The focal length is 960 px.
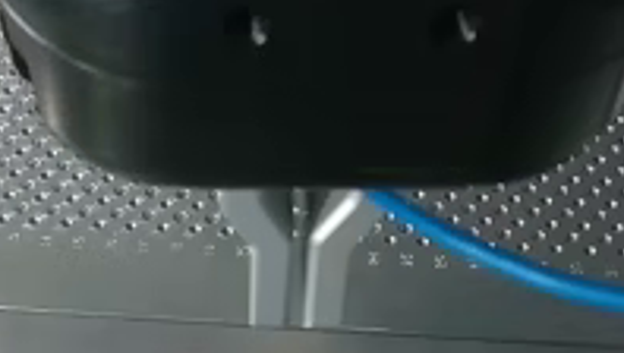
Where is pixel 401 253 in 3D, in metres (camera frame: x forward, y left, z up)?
(0.583, -0.054, -0.047)

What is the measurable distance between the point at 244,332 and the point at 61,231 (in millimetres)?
134

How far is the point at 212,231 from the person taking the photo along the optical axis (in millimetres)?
585

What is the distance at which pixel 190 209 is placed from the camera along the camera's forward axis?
59.6 cm

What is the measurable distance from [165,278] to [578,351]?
0.777ft

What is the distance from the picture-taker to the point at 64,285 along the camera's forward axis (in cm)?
54.4

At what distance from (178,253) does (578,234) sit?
246 mm

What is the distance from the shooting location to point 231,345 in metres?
0.525

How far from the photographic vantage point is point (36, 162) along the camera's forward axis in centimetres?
61.4

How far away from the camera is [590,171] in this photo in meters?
0.648

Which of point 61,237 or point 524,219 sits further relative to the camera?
point 524,219

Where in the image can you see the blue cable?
[565, 282]

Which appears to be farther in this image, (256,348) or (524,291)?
(524,291)

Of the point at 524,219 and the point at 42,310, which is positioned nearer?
the point at 42,310

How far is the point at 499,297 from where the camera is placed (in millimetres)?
566

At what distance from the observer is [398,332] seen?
0.543m

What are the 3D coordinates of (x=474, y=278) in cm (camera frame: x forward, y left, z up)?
(57.5, -9.6, -6.1)

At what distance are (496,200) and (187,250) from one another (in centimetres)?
19.9
